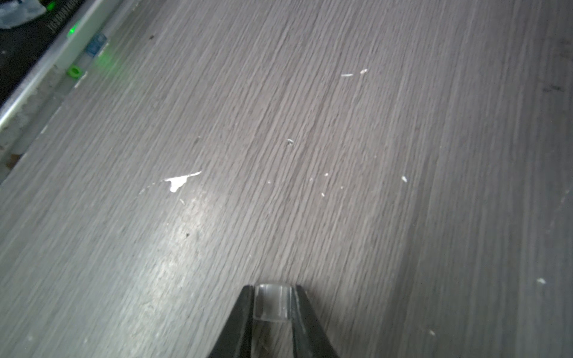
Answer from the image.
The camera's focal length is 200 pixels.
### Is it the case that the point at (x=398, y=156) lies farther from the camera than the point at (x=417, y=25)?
no

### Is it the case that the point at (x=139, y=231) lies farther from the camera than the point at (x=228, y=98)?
no

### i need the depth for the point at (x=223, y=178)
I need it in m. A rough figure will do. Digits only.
0.11

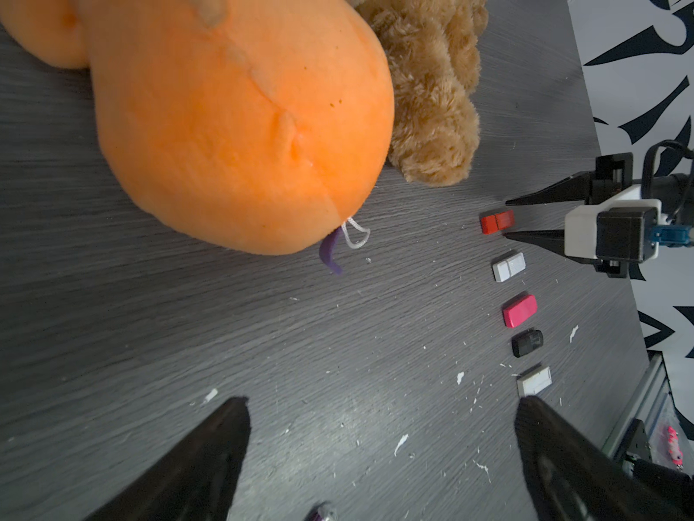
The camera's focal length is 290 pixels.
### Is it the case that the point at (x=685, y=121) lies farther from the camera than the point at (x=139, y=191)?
yes

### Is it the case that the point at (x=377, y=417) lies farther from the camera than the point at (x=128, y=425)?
yes

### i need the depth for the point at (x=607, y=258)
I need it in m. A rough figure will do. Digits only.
0.18

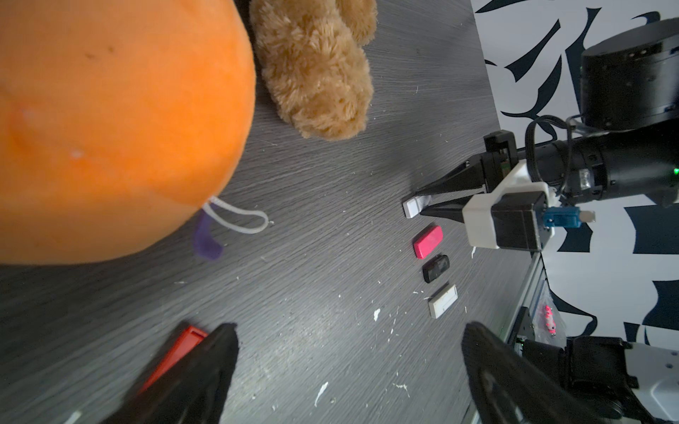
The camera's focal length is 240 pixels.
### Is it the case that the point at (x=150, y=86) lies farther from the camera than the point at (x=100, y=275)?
no

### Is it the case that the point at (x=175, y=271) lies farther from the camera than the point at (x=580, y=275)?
no

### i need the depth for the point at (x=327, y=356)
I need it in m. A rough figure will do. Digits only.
0.19

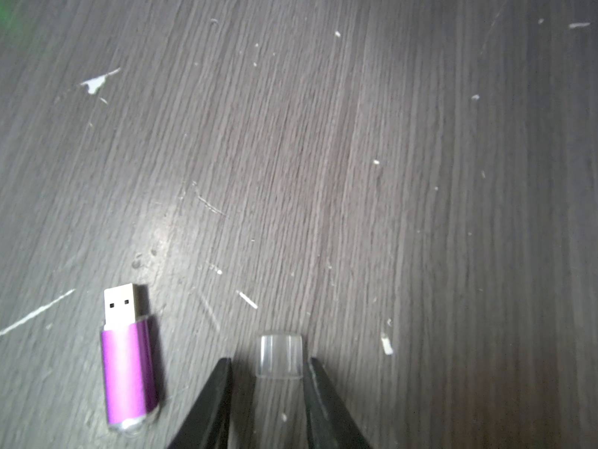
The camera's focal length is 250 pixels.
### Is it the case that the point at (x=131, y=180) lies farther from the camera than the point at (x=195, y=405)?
yes

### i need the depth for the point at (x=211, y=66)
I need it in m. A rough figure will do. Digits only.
0.13

